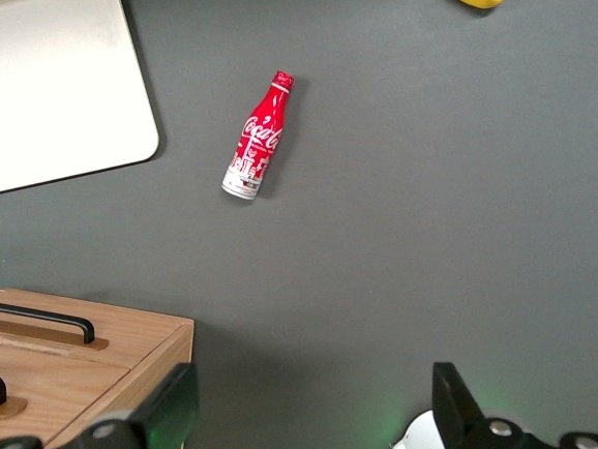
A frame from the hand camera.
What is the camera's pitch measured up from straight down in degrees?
Around 12 deg.
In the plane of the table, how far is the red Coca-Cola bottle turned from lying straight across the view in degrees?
Around 66 deg.
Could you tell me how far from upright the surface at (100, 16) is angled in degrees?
Around 90 deg.
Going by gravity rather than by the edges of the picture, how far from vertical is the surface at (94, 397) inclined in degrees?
Around 1 deg.
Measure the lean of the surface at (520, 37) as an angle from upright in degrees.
Around 90 deg.
